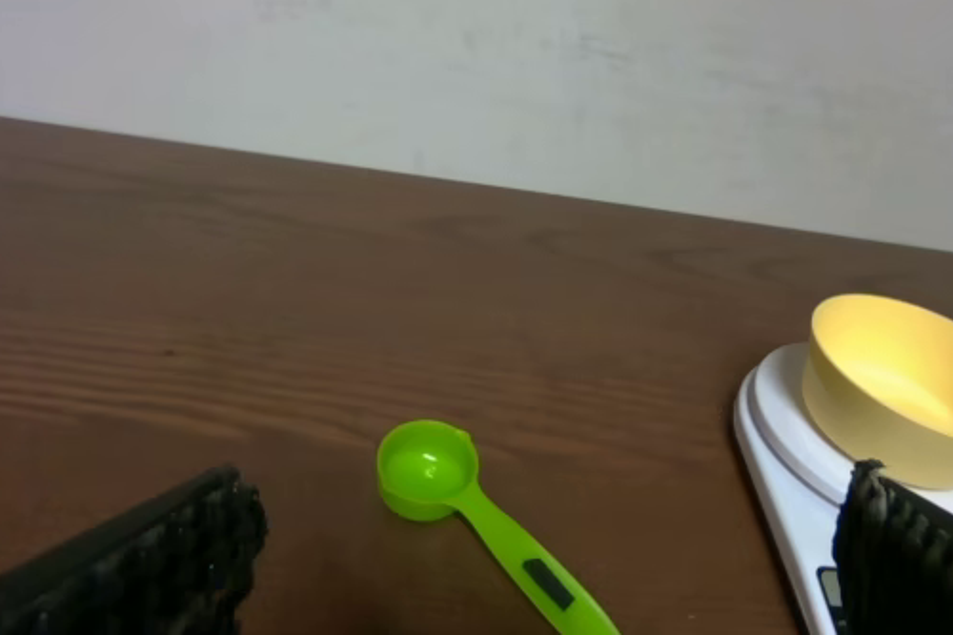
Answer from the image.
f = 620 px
> If this photo were rotated 90 degrees clockwise, would the scale seen at x=799, y=466 end up nearer the bottom or top?
bottom
> After a pan to centre the scale seen at x=799, y=466 that stops halfway, on which side of centre does the scale seen at x=799, y=466 remain, right or left?
right
